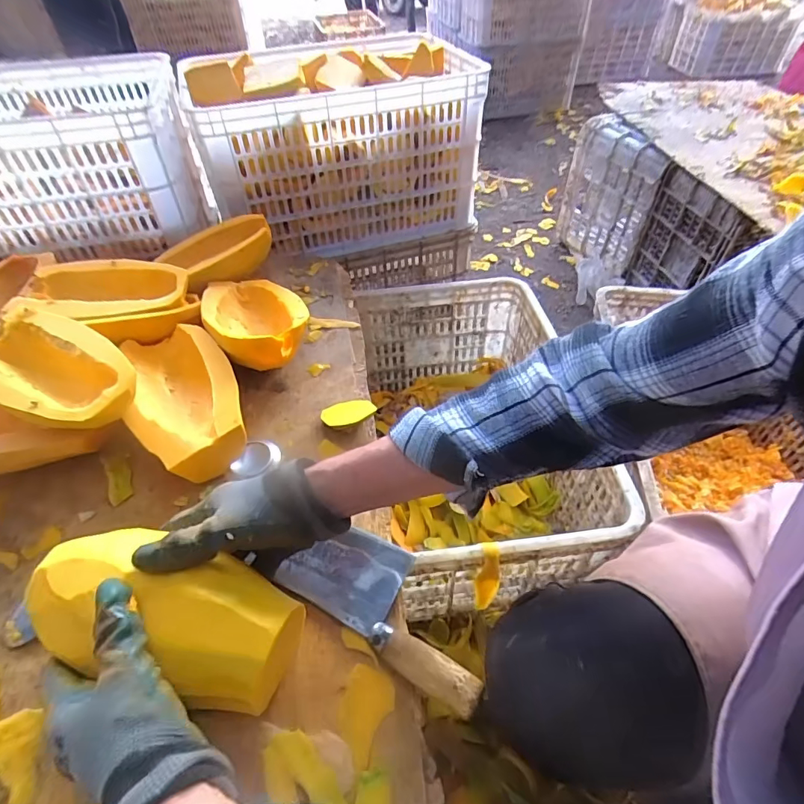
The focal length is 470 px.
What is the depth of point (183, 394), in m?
0.52
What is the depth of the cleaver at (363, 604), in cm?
41.8
